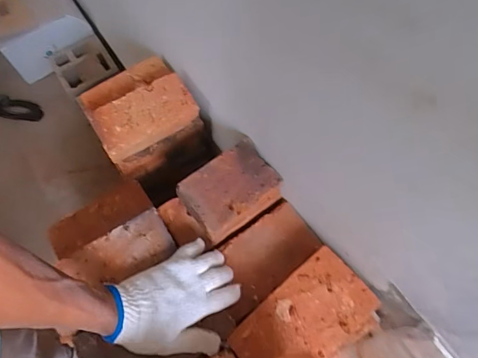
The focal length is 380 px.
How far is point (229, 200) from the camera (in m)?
0.603
